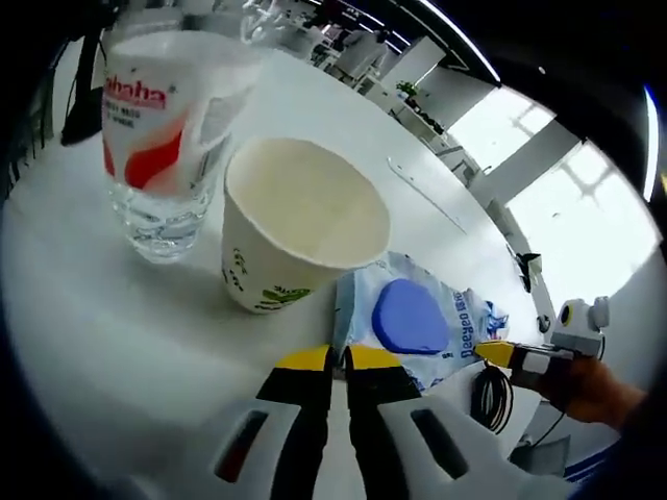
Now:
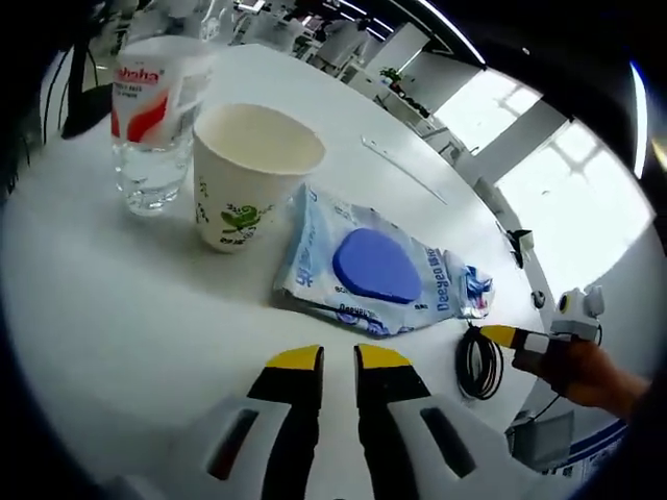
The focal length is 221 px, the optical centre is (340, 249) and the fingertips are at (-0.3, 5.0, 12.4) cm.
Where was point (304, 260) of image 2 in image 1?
[348, 326]
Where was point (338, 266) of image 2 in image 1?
[378, 324]
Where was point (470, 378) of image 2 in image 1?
[482, 414]
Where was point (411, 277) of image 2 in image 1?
[440, 326]
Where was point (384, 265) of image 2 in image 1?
[417, 317]
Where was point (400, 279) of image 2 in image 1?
[431, 330]
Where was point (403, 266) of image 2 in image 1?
[434, 315]
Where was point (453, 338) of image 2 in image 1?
[471, 379]
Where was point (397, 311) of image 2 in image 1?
[429, 364]
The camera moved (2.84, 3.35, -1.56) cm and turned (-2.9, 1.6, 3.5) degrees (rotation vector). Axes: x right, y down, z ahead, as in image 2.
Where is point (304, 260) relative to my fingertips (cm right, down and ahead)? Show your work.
Same point in image 1: (348, 326)
Lens distortion: small
Without the rotation = (348, 326) rotated by (2.9, -1.6, -3.5) degrees = (346, 313)
Parallax in y = 313 - 260 = 53 px
Pixels from centre = 313 - 249 = 64 px
Depth = (focal length * move down - pixels from centre * move ahead) / parallax = (221 * 3.35 - 64 * (-1.56)) / 53 = (740.35 - (-99.84)) / 53 = 840.19 / 53 = 15.9 cm
Right of the camera = (x - centre x) * depth / focal length = (304 - 340) * 15.9 / 221 = -2.6 cm
Down from the camera = (y - centre y) * depth / focal length = (260 - 249) * 15.9 / 221 = 0.8 cm
From the fingertips = (right, down, depth) - fingertips = (-2.6, 0.8, 15.9) - (-0.3, 5.0, 12.4) = (-2.3, -4.2, 3.5) cm
If I closed now, would that point be between the fingertips? no
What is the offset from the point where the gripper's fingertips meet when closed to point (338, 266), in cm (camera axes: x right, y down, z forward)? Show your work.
Same point in image 1: (378, 324)
Lens distortion: too large to triangulate
Estimated depth ≈ 17.8 cm
Right of the camera = (x - centre x) * depth / focal length = (338 - 340) * 17.8 / 221 = -0.2 cm
Down from the camera = (y - centre y) * depth / focal length = (266 - 249) * 17.8 / 221 = 1.4 cm
From the fingertips = (right, down, depth) - fingertips = (-0.2, 1.4, 17.8) - (-0.3, 5.0, 12.4) = (0.1, -3.6, 5.4) cm
If I closed now, would that point be between the fingertips? no
